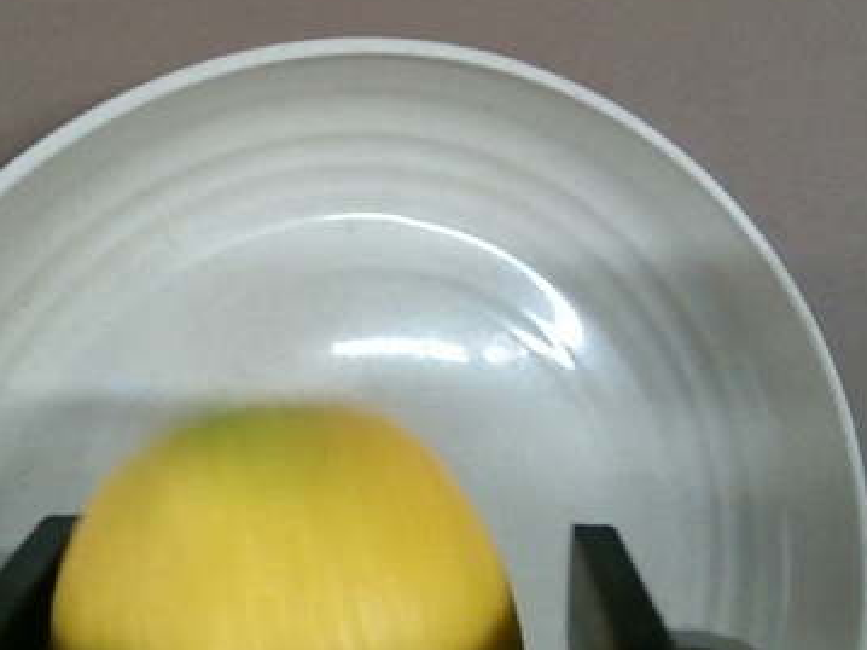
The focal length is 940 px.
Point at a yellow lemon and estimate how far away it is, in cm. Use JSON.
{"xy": [286, 605], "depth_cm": 11.9}
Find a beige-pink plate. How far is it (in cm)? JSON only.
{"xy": [334, 192], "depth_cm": 17.6}
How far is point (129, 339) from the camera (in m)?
0.164
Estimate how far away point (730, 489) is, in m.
0.192
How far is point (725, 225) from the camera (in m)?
0.183
